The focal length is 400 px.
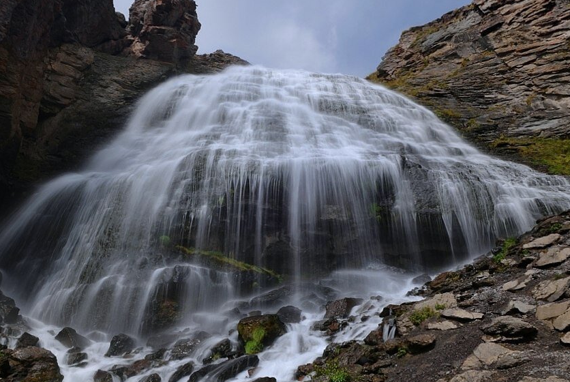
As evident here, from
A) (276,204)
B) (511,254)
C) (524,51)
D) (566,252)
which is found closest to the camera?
(566,252)

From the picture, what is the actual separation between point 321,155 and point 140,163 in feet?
26.9

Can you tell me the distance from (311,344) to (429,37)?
32.5m

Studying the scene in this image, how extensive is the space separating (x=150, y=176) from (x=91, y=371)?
26.7ft

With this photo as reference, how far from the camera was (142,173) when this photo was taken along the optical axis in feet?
51.2

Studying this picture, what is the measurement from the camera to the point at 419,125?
2142 cm

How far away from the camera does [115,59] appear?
2581 centimetres

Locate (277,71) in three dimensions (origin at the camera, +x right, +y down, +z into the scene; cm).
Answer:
(-59, -956, 3147)

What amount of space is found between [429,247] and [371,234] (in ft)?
5.84

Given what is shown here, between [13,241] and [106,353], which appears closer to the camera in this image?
[106,353]

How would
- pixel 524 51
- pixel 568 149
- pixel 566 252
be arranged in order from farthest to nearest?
pixel 524 51
pixel 568 149
pixel 566 252

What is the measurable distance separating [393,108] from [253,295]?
15.8 meters

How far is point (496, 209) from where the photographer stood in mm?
13308

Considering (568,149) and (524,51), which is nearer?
(568,149)

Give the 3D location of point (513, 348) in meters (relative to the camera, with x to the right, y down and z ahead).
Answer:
(2.76, 1.91, 4.94)

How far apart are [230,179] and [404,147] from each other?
8109mm

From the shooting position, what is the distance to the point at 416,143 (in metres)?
19.1

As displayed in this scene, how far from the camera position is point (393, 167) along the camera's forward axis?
581 inches

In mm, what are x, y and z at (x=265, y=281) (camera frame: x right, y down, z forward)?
(-591, 2694, 11940)

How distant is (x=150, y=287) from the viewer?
1154cm

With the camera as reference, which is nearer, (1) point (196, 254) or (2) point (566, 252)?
(2) point (566, 252)

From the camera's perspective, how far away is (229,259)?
12.3 metres

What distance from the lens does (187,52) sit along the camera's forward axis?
30.6 m
